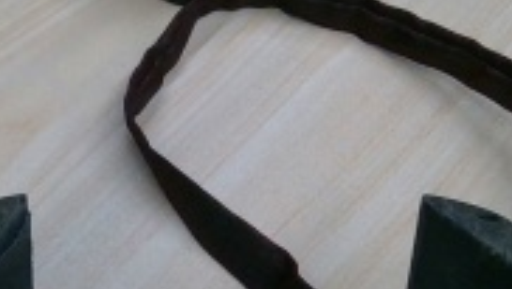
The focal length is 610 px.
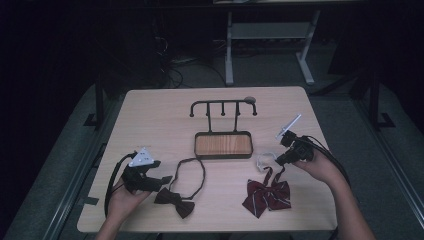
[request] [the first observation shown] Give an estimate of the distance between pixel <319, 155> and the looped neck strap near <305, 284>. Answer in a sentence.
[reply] The distance is about 4.3 centimetres.
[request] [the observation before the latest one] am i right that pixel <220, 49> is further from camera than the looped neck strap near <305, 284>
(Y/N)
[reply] Y
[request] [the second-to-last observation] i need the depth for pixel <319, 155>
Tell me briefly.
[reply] Roughly 18.3 centimetres from the viewpoint.
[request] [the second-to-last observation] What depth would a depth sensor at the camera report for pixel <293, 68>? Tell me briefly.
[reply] 20.0 centimetres, roughly.
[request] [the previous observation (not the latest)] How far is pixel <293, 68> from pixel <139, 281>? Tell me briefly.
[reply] Around 8.6 centimetres, point to point.
